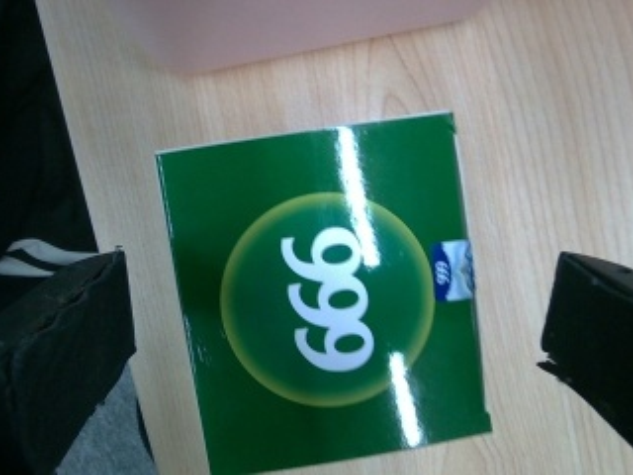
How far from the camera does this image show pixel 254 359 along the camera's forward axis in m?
0.108

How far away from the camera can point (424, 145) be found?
4.26 inches

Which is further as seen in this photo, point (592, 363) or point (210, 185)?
point (210, 185)

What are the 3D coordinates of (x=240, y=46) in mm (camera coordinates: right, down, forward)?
(-28, -69, 153)

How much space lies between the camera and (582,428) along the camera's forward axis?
20.1cm

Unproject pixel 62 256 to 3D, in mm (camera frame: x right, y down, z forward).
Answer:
(-179, 13, 294)

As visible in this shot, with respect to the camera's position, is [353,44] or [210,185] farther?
[353,44]

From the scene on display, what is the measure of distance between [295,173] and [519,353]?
148 millimetres

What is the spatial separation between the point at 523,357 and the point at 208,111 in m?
0.174

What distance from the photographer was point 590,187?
0.194 m

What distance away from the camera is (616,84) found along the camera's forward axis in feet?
0.630

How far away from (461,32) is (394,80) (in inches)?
1.39

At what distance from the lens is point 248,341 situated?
0.352 ft

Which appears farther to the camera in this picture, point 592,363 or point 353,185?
point 353,185

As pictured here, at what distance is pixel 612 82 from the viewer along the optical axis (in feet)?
0.630

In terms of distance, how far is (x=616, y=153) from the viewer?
19.4cm

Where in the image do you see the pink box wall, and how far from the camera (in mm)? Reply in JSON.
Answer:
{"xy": [295, 30], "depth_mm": 150}

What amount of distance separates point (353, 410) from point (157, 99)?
5.49 inches
